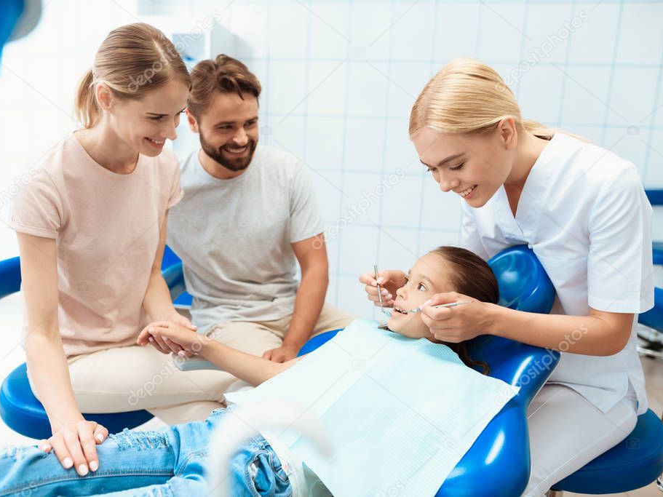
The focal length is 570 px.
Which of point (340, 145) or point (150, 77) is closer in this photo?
point (150, 77)

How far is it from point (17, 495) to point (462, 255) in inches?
36.7

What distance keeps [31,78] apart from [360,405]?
2670 millimetres

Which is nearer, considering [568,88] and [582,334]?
[582,334]

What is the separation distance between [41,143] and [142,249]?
6.51ft

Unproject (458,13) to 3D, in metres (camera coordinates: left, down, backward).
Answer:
(-0.57, -1.05, -2.58)

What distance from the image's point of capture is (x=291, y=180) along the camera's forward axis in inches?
67.2

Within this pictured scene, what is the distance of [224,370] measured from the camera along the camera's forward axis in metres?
1.30

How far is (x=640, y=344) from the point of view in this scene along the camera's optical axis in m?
2.70

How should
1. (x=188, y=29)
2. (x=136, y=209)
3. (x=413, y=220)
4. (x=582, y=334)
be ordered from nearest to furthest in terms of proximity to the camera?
(x=582, y=334) < (x=136, y=209) < (x=188, y=29) < (x=413, y=220)

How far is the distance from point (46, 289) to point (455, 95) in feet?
3.00

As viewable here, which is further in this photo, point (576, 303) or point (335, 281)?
point (335, 281)

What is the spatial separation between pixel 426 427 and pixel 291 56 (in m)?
2.14

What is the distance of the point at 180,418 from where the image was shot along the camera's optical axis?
1.39 metres

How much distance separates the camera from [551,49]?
2.55 metres

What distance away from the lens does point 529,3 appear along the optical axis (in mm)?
2527

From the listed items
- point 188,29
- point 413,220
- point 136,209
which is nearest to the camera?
point 136,209

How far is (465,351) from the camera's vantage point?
1223mm

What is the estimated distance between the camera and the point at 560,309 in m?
1.22

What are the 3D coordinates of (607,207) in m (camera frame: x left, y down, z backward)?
(-0.50, -0.07, -1.05)

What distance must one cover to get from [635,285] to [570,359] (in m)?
0.22

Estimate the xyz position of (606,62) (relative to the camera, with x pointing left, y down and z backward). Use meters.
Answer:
(-1.20, -0.81, -2.53)

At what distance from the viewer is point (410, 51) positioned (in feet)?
8.70
